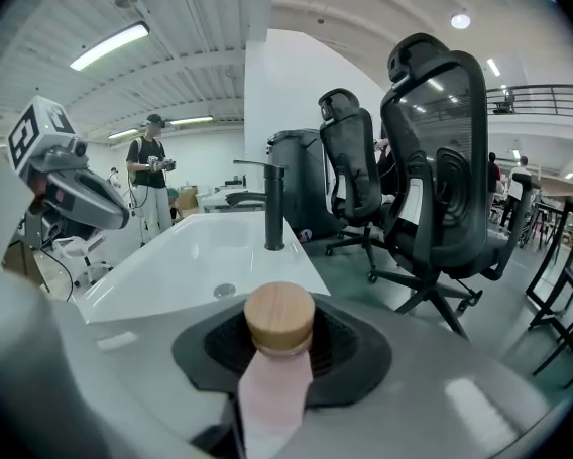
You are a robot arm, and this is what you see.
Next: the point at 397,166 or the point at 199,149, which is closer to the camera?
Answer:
The point at 397,166
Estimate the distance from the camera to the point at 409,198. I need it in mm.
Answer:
465 millimeters
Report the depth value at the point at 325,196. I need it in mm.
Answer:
1382 millimeters
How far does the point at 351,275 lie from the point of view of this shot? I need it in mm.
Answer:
971 millimeters
